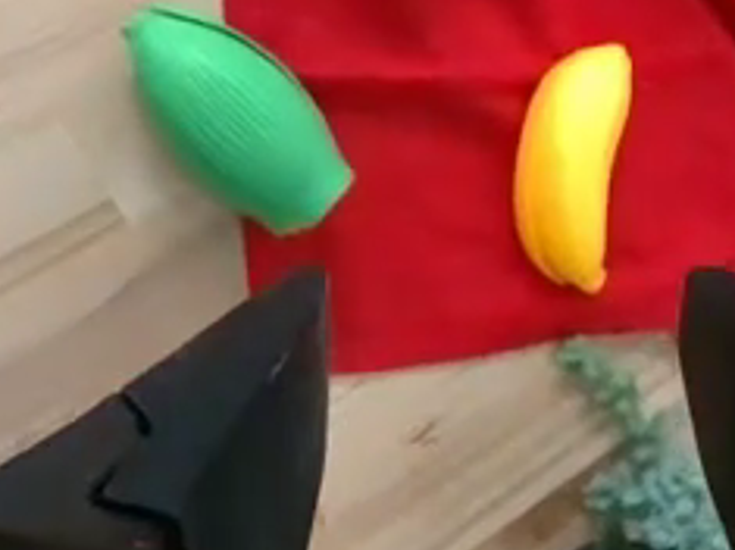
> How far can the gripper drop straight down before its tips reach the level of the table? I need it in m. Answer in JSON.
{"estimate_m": 0.276}
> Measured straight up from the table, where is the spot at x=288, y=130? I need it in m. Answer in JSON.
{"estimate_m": 0.042}
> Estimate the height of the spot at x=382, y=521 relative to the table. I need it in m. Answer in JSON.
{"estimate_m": 0.000}
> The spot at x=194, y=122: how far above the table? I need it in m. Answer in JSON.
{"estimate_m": 0.040}
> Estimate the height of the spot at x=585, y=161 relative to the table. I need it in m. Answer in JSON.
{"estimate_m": 0.035}
